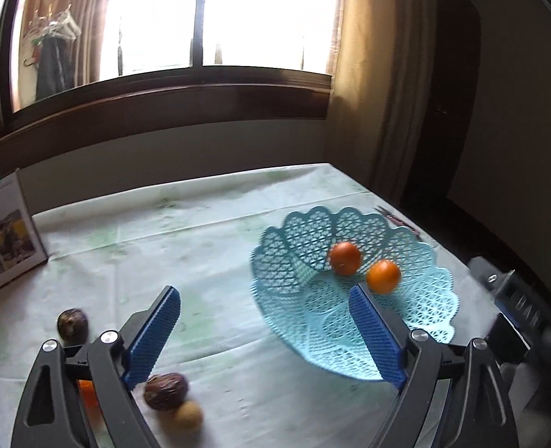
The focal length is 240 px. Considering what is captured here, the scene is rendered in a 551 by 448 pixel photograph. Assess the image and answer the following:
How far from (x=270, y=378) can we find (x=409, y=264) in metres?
0.206

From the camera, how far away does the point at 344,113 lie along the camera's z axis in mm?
778

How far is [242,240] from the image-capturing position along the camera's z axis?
31.5 cm

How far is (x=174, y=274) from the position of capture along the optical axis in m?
0.254

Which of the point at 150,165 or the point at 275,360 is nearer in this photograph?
the point at 275,360

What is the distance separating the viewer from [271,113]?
0.710 metres

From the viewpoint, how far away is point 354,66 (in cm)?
67.3

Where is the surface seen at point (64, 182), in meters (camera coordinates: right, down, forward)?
(-0.605, -0.120, 0.474)

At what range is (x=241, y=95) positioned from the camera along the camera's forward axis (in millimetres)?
633

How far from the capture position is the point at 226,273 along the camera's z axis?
0.872 ft

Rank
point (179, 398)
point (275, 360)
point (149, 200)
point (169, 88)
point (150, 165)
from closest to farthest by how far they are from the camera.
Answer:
point (179, 398)
point (275, 360)
point (149, 200)
point (169, 88)
point (150, 165)

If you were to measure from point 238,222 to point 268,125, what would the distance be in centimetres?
49.7

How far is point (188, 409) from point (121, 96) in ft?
2.262

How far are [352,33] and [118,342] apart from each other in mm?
947

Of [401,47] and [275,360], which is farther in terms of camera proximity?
[401,47]

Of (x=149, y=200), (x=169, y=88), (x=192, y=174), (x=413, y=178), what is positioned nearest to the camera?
(x=149, y=200)

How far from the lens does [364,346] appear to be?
19.7 centimetres

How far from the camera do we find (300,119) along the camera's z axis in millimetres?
770

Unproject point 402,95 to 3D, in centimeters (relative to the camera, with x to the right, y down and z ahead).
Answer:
(46.9, -46.3, 68.4)

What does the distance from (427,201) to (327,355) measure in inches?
78.75

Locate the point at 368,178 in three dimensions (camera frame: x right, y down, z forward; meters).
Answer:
(0.347, -0.168, 0.827)

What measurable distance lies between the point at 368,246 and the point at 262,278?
0.154m

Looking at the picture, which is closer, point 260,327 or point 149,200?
point 260,327
